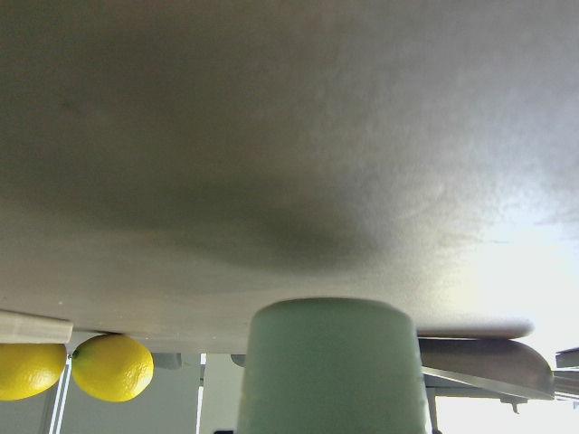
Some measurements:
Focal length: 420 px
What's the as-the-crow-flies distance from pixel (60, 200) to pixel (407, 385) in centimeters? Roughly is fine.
11
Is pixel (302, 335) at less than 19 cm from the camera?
Yes
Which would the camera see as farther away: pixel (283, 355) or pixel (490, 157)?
pixel (283, 355)
